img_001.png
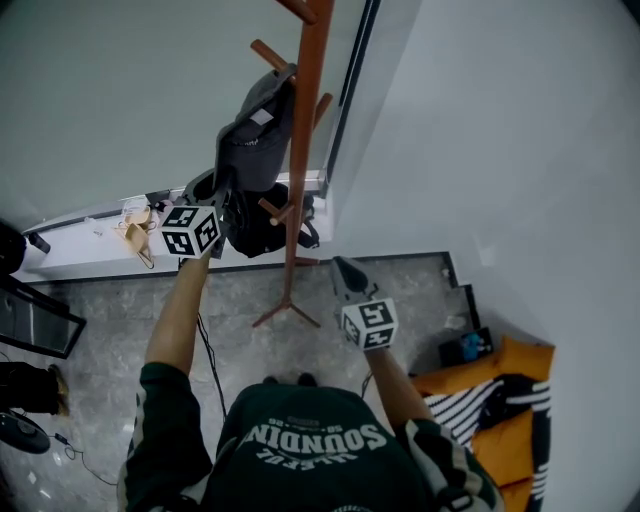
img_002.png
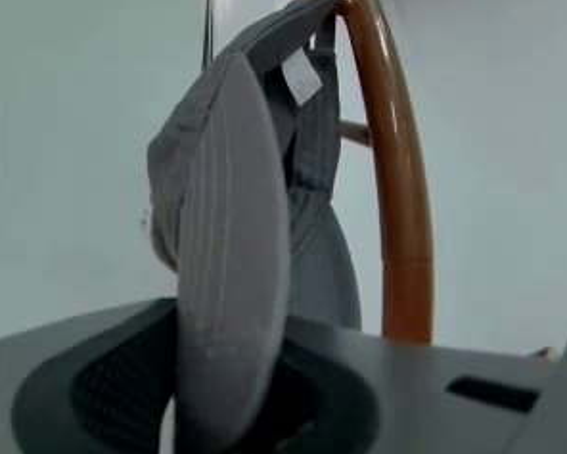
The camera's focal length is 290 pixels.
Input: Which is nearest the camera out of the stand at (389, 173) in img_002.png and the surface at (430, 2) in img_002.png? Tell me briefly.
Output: The stand at (389, 173) in img_002.png, it seems.
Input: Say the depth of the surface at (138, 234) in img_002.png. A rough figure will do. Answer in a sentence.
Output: The surface at (138, 234) in img_002.png sits about 54 centimetres away.
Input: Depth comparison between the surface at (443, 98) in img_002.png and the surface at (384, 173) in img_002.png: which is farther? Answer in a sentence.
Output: I think the surface at (443, 98) in img_002.png.
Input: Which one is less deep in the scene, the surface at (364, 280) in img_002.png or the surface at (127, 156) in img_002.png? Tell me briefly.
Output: The surface at (127, 156) in img_002.png.
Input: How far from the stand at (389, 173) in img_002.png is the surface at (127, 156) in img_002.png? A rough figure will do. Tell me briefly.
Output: About 51 centimetres, straight-line.
